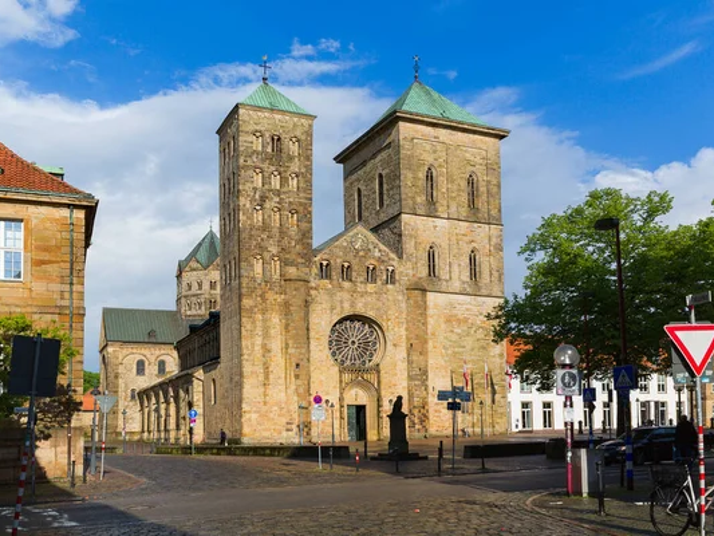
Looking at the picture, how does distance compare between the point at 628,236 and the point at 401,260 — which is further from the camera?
the point at 401,260

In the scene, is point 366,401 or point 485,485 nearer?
point 485,485

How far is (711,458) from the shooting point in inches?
1181

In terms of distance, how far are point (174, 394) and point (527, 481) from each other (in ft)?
176

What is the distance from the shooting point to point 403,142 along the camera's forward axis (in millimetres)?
63374

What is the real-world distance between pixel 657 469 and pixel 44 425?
1634 cm

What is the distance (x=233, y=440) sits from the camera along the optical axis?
183 feet

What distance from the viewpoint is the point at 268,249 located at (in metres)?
57.8

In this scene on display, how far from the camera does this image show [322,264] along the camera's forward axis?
58877 millimetres

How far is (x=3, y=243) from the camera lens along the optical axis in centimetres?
2441

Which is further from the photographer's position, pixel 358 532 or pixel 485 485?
pixel 485 485

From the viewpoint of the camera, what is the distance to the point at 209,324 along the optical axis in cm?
7063

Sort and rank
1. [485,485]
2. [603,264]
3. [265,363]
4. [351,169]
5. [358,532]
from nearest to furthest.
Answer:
[358,532], [485,485], [603,264], [265,363], [351,169]

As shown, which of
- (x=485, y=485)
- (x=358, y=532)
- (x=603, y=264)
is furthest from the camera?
(x=603, y=264)

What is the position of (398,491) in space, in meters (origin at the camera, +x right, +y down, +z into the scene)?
(0.93, 5.02, 19.89)

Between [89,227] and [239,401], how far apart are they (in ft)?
93.0

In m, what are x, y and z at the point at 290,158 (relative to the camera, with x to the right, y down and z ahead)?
(-4.56, -7.43, 60.09)

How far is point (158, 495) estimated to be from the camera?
20492mm

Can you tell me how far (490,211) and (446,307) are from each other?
868cm

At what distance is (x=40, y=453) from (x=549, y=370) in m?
27.3

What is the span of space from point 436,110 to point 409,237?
11.3 m

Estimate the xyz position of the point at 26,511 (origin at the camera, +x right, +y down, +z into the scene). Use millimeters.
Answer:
(-6382, 4690, 16947)

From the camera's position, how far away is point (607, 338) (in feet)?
127
